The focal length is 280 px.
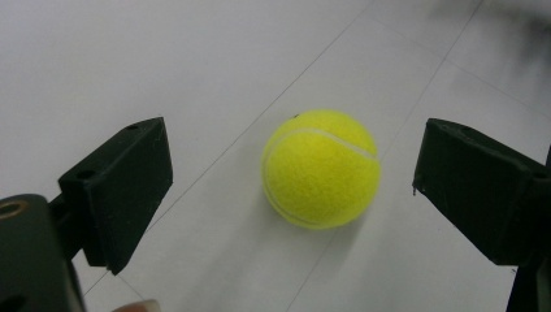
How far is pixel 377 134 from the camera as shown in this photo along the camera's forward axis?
0.22m

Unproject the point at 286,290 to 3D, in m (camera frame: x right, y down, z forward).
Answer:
(0.006, 0.077, 0.162)

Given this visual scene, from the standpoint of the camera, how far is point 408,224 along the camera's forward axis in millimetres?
190

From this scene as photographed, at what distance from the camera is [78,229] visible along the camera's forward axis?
0.210 ft

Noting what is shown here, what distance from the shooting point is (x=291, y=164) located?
0.14 m

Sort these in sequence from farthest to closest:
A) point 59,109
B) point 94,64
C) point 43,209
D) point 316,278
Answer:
point 94,64 > point 59,109 > point 316,278 > point 43,209

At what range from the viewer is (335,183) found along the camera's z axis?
0.13 m

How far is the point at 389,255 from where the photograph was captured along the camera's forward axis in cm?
17.9

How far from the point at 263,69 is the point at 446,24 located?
0.21 metres

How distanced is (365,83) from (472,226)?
190 millimetres

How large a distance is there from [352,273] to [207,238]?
0.297 ft

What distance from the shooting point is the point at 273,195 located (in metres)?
0.15

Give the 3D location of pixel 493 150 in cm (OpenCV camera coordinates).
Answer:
(5.5, -0.2, 7.1)

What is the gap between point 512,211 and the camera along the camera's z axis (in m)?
0.06

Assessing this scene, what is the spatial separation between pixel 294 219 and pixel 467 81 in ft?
0.74

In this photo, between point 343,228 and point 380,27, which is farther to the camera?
point 380,27

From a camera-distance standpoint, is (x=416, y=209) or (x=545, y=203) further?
(x=416, y=209)

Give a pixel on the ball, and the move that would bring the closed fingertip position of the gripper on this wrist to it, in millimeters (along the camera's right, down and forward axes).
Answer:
(320, 169), offset (16, 11, 24)
